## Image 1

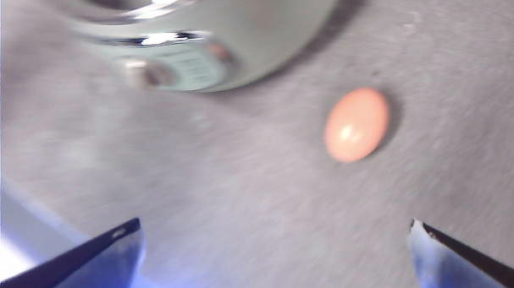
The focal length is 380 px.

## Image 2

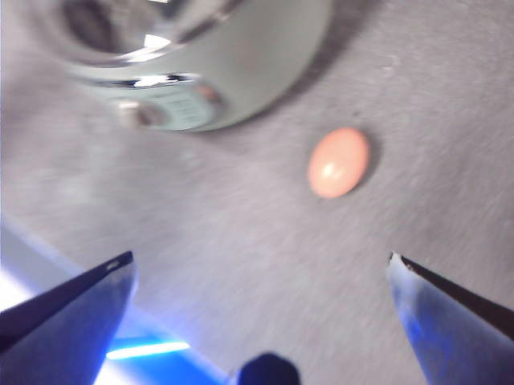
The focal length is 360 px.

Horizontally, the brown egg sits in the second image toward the right.
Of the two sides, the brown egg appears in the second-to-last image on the right.
